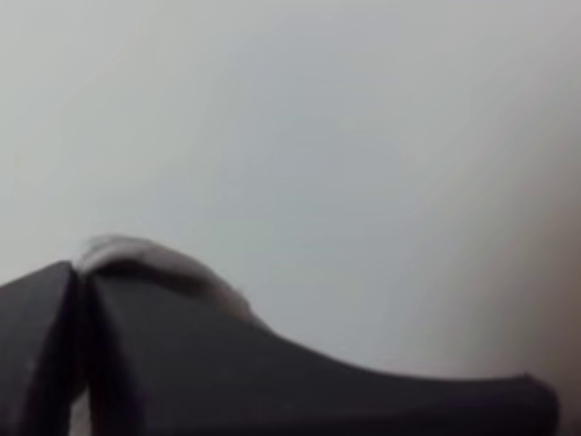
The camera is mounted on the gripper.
How far off is the point at (34, 137) from the point at (358, 88) (centimeters)?
15.4 centimeters.
For the point at (423, 38) and the point at (296, 264), whose distance to the camera is larger?
The point at (296, 264).
From the camera, how far is the point at (229, 34) (centimeters)?
28.1 centimeters.
Say the depth of the point at (34, 137). (in centimeters)
30.1 centimeters.
Give me the depth of the point at (358, 88). (in centimeters)
30.1 centimeters.
Let me check the distance from the point at (212, 53) to the point at (423, 38). (in centimeters)
9.5 centimeters.
